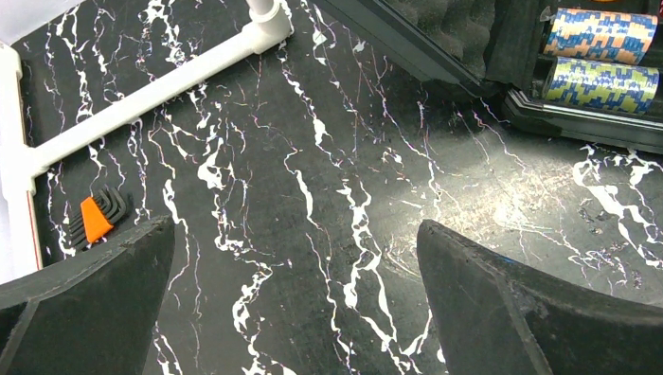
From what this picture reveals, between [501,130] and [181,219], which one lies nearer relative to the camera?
[501,130]

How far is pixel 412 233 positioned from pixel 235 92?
9.66 inches

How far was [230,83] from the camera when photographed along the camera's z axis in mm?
454

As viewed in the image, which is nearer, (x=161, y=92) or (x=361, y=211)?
(x=361, y=211)

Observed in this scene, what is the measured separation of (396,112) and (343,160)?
0.226 feet

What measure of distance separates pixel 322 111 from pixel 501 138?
0.555ft

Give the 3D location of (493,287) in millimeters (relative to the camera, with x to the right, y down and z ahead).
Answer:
(36, 22, 95)

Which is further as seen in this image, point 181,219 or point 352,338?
point 181,219

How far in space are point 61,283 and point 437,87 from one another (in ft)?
0.999

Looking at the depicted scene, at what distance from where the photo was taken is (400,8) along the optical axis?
28.4 cm

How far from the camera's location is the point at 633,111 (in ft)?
1.044

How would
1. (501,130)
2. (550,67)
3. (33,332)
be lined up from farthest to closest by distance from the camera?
1. (501,130)
2. (550,67)
3. (33,332)

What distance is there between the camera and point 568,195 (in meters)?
0.345

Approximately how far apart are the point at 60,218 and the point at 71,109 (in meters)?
0.146

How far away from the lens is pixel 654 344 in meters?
0.054

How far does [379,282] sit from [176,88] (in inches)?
11.96

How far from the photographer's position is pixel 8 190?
17.91 inches

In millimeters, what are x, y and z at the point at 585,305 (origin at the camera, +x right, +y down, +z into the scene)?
(44, 21, 75)

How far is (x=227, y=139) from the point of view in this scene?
1.429 feet

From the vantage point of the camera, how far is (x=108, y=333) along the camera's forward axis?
96 mm

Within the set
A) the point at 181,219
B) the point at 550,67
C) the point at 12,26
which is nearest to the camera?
the point at 550,67

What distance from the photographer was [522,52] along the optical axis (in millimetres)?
325

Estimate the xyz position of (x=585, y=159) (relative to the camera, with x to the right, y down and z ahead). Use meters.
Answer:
(0.208, -0.023, 0.349)
